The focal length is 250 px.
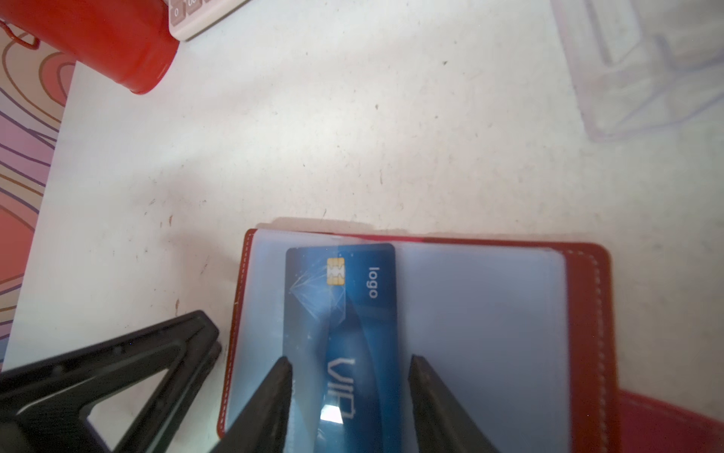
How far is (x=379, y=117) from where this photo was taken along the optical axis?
0.132 m

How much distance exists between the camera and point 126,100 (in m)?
0.274

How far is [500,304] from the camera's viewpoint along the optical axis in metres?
0.089

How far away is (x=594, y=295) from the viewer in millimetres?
80

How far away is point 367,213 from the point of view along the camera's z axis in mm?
126

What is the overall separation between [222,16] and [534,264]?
278 millimetres

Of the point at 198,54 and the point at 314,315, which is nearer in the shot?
the point at 314,315

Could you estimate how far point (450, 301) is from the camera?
0.316 feet

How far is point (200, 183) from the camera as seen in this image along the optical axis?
189mm

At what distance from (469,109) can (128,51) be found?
0.285 m

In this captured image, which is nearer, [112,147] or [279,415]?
[279,415]

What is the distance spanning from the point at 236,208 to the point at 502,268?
152 mm

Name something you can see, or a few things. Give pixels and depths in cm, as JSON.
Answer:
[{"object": "red card holder", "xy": [587, 313], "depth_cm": 8.0}, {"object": "blue VIP card", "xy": [341, 305], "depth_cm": 10.8}, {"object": "white table", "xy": [352, 137], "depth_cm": 13.7}]

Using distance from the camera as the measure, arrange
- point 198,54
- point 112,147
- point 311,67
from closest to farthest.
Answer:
1. point 311,67
2. point 198,54
3. point 112,147

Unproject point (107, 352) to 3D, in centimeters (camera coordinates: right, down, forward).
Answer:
(-9.3, 4.5, 9.7)

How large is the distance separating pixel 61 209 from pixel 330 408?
1.333 ft

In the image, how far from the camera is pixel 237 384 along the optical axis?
12.8cm

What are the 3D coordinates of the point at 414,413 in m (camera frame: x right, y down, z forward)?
(0.023, 0.062, 0.090)
